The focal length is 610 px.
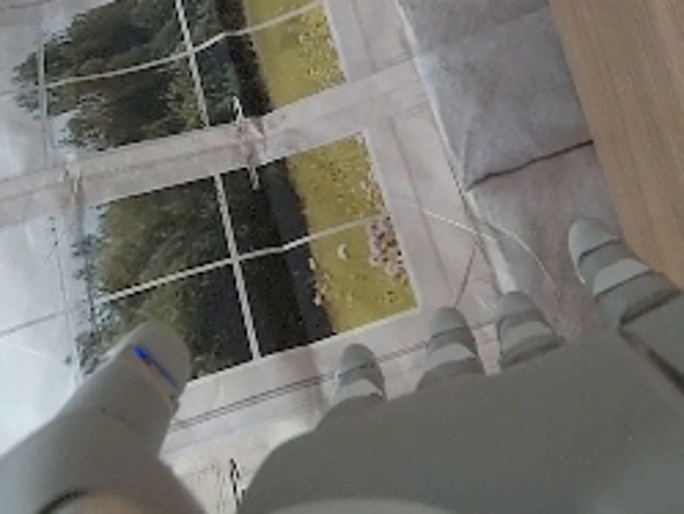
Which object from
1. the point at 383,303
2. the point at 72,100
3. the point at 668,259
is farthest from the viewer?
the point at 72,100

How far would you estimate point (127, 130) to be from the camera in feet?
1.70

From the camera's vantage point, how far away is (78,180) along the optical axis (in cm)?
50.3

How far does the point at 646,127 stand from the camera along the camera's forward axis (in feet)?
1.24

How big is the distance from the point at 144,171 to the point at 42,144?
8.9 cm

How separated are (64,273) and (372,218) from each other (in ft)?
0.79

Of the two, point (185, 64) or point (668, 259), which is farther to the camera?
point (185, 64)

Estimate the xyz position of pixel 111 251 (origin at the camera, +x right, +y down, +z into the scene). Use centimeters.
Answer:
(-18.0, -0.5, 48.5)

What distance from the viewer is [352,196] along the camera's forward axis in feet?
1.63

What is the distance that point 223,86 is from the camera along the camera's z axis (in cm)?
53.3

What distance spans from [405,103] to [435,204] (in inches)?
3.39

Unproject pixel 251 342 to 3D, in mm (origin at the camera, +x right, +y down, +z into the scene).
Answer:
(-67, 57, 462)

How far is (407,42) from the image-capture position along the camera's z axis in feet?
1.69

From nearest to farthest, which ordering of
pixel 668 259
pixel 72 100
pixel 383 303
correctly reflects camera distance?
pixel 668 259, pixel 383 303, pixel 72 100

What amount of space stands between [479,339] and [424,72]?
20.8 centimetres

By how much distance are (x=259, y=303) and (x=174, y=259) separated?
0.07 meters

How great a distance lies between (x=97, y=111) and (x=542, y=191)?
37.7cm

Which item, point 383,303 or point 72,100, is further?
point 72,100

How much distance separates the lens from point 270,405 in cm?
44.9

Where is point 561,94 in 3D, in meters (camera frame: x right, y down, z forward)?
(0.180, -0.123, 0.491)

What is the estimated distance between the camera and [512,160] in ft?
1.59

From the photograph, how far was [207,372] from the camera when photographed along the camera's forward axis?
45.6 cm
